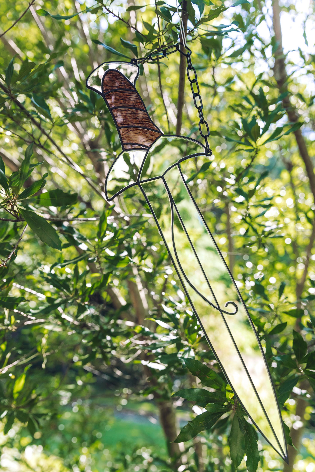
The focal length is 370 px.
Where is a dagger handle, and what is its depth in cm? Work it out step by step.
Pixel: (128, 112)
Endpoints: (108, 70), (146, 149)
Size in the image = sqrt((146 - 108)^2 + (149 - 70)^2) = 88 px
Physical size ≈ 8.1 cm
Depth = focal length * physical size / size in the image = 370 * 8.1 / 88 = 34.1 cm
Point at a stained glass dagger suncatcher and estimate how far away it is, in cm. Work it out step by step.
Pixel: (188, 243)
Endpoints: (106, 64), (285, 458)
Size in the image = sqrt((285 - 106)^2 + (458 - 64)^2) = 433 px
Physical size ≈ 38.6 cm
Depth = focal length * physical size / size in the image = 370 * 38.6 / 433 = 33.0 cm
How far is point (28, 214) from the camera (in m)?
0.397
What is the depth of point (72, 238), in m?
0.496
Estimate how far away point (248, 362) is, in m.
0.297
